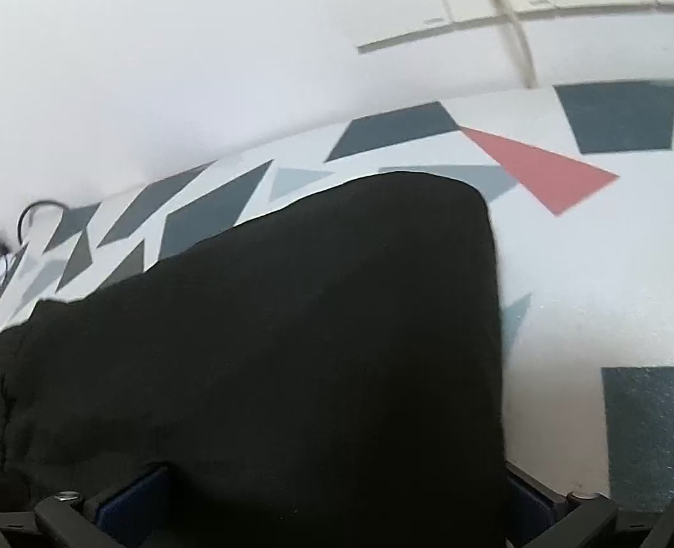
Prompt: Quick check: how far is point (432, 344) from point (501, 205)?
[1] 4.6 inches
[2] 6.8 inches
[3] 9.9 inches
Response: 2

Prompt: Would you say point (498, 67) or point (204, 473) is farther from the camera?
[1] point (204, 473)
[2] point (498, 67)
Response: 2

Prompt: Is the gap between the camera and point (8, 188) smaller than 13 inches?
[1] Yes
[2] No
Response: 2

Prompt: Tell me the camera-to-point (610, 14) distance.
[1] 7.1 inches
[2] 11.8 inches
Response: 2

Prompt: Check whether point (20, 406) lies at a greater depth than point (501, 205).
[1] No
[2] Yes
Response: 1

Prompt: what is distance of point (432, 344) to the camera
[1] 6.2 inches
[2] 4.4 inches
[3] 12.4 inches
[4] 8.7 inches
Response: 2

